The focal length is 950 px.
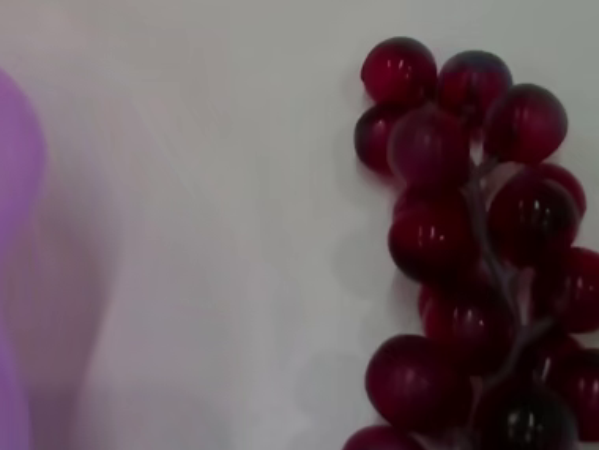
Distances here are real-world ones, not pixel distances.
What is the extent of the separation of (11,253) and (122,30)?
7.5 centimetres

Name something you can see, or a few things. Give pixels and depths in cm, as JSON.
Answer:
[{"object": "grapes", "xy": [483, 300], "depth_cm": 22.9}]

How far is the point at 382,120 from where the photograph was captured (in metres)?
0.252

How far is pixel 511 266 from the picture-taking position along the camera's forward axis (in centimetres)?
23.8

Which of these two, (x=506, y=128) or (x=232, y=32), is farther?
(x=232, y=32)

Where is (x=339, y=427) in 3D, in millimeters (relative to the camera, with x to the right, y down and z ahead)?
(9, 48, 233)

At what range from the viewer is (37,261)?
253 millimetres

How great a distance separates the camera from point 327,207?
10.01 inches

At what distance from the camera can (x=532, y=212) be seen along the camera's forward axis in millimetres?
233

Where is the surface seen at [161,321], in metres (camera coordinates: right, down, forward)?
(-0.035, 0.025, 0.245)

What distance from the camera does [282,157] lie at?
26.1cm

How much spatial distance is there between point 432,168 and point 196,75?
7.8cm

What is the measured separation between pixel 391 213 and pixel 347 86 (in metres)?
0.041

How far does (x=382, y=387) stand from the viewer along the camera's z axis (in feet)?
0.733

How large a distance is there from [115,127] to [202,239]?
44 mm

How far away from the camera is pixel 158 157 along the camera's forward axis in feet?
0.863

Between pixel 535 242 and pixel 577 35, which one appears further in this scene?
pixel 577 35
